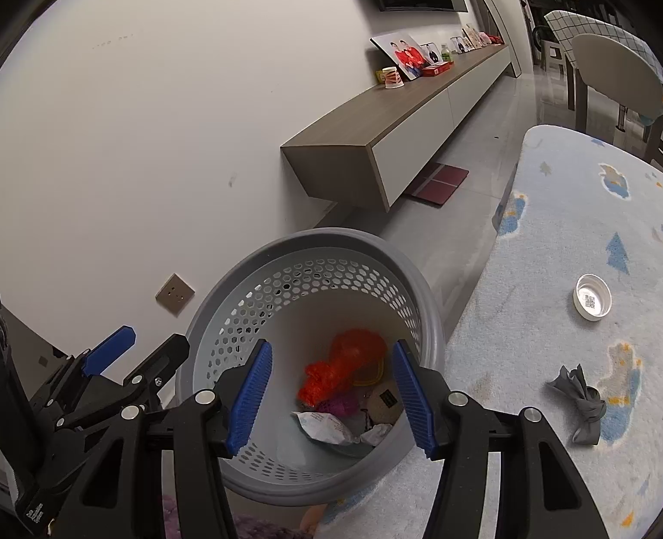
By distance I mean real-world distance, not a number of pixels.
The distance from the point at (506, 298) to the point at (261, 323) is twenty-nine centimetres.
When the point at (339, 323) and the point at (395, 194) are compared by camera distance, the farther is the point at (395, 194).
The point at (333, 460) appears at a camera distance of thirty-two centimetres.
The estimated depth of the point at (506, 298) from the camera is eighteen centimetres.
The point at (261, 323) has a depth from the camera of thirty-four centimetres.
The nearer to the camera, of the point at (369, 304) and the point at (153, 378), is the point at (153, 378).
